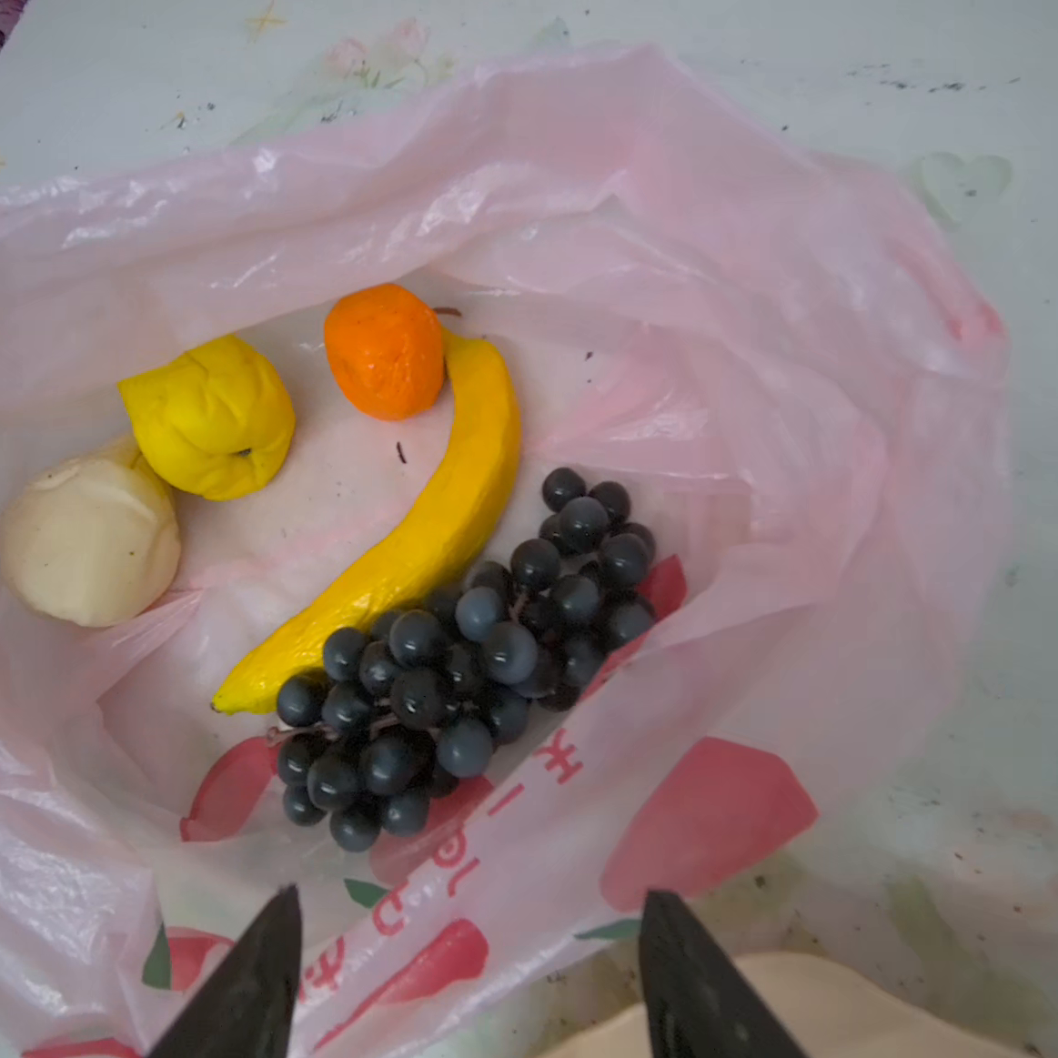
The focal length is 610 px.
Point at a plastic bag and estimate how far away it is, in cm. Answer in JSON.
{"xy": [576, 161], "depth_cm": 18.2}
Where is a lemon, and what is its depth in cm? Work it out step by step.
Location: (212, 411)
Edge pixels: (144, 456), (286, 391)
Apparent span = √((286 − 144)² + (456 − 391)²) = 156 px
Actual span ≈ 6.1 cm
Distance from the camera = focal length × actual span / apparent span = 610 × 6.1 / 156 = 23.9 cm
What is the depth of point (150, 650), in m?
0.281
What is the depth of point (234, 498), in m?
0.297
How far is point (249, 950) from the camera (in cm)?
7.6
